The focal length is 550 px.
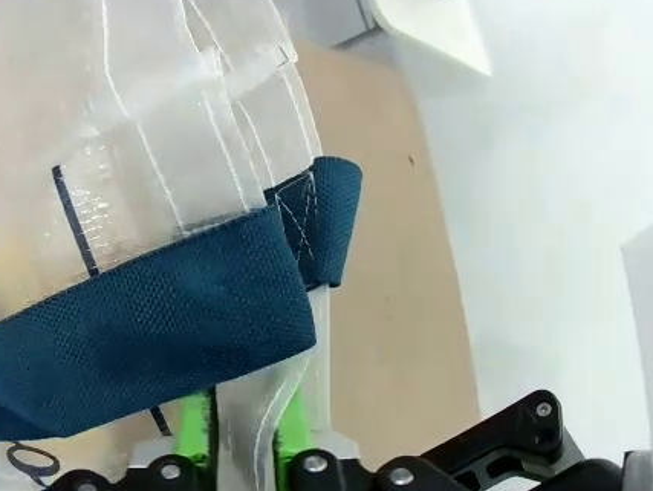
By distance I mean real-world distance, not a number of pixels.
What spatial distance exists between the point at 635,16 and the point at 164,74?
3.810 ft

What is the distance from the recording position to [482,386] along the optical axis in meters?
1.155

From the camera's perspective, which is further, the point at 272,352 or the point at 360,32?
the point at 360,32

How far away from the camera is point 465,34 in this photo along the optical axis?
105.5cm

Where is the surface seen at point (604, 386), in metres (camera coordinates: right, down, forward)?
(0.571, 0.277, 1.007)

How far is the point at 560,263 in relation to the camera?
1064 millimetres

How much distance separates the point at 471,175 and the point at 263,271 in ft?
3.654

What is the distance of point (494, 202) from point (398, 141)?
1.630 ft

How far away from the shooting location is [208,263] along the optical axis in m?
0.119

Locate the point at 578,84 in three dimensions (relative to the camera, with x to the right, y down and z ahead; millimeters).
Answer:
(521, -333, 1033)

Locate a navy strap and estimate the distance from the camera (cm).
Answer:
[92, 341], 11.6 cm

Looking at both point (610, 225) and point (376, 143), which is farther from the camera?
point (610, 225)

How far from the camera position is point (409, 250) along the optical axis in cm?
68.3

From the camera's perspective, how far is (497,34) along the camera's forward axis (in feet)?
3.689

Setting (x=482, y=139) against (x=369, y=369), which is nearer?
(x=369, y=369)

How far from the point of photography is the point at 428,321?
27.11 inches

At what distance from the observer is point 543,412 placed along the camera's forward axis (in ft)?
0.531

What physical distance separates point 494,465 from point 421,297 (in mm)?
529
